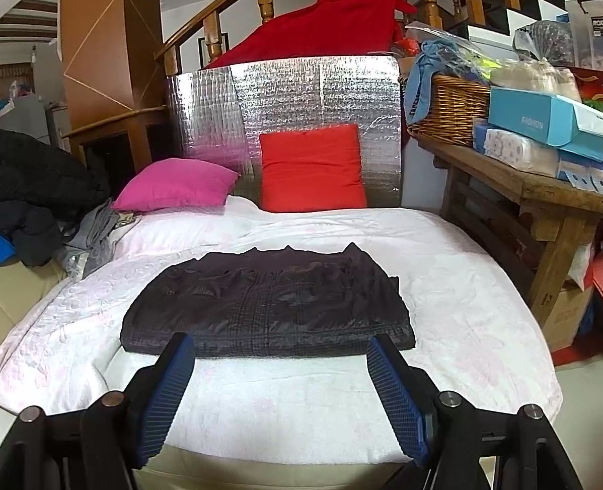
Find a wooden table and give the pixel. Not visible? Then just say none. 539,196
The spot at pixel 88,240 from the spot at pixel 447,149, distance, in metres? Number only. 1.15
Check: the spot at pixel 134,123 nearer than 0.6 m to camera? nope
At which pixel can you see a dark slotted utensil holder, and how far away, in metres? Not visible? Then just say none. none
